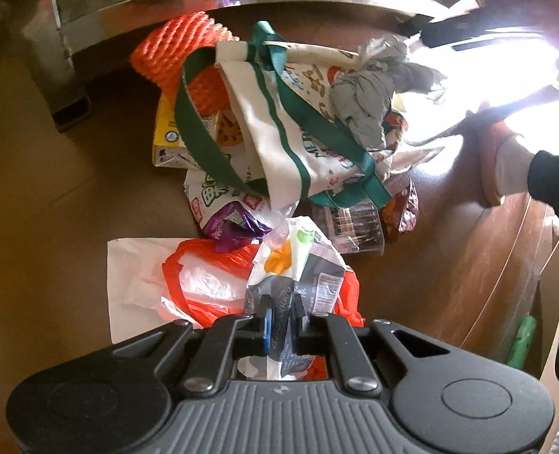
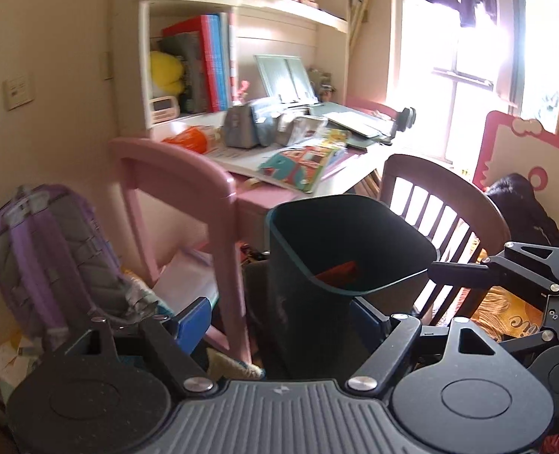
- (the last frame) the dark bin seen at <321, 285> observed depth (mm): 296
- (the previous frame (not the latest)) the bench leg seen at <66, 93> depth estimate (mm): 145
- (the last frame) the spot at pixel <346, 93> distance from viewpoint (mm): 1320
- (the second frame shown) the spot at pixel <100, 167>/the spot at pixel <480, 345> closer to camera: spot at pixel <480, 345>
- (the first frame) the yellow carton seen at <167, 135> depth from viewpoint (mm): 185
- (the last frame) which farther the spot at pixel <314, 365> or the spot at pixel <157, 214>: spot at pixel <157, 214>
